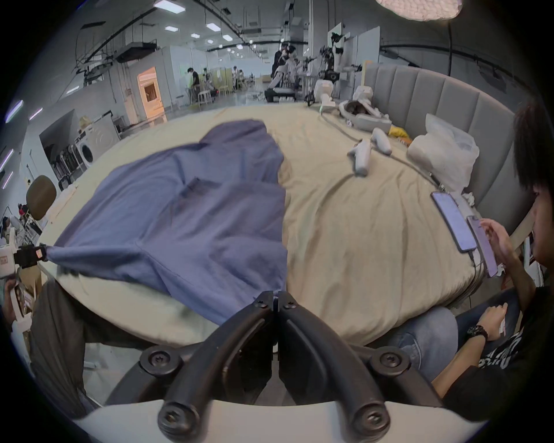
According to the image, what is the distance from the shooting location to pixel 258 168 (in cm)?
31.0

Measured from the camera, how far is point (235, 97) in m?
4.30

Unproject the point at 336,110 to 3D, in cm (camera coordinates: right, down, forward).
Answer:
(30.1, -56.2, 66.7)

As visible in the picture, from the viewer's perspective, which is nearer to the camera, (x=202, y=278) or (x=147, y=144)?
(x=202, y=278)

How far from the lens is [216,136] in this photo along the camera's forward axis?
15.73 inches

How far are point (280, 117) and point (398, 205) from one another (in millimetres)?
573

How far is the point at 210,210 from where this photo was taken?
8.77 inches

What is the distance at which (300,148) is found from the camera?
38.5 centimetres

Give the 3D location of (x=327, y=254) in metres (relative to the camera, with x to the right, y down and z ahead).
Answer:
(0.063, 0.040, 0.195)

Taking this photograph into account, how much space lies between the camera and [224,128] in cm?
40.9

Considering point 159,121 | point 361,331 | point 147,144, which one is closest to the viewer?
point 361,331

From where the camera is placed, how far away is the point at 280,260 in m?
0.18

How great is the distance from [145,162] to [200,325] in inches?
20.80

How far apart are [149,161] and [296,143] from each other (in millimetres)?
458

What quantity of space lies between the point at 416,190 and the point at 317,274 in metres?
0.32

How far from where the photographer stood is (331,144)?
1.332 ft

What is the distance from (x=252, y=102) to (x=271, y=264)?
4738mm

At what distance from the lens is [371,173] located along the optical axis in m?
0.32

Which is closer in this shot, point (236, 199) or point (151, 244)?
point (151, 244)

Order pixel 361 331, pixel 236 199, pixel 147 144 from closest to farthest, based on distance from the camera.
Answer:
pixel 361 331 < pixel 236 199 < pixel 147 144

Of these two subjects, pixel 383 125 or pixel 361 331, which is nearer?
pixel 361 331

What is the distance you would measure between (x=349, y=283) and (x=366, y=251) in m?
0.05

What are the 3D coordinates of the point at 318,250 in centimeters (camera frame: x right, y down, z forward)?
(5.1, 3.5, 19.9)
